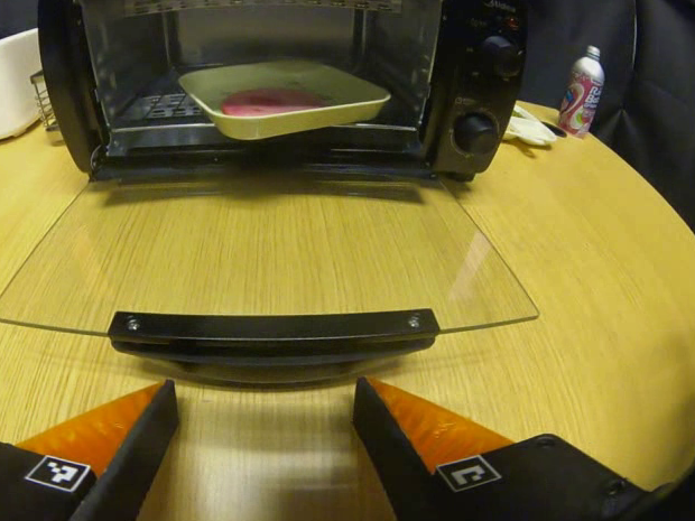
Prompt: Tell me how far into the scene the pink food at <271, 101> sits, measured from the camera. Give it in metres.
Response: 0.229 metres

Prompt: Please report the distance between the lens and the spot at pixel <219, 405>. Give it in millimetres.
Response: 139 millimetres

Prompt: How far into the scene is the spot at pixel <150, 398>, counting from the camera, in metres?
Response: 0.114 metres

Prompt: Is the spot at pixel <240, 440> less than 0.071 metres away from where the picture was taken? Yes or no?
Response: No

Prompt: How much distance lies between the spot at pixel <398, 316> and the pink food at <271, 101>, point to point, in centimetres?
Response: 19.1 centimetres

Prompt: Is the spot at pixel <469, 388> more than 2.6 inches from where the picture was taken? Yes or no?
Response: Yes

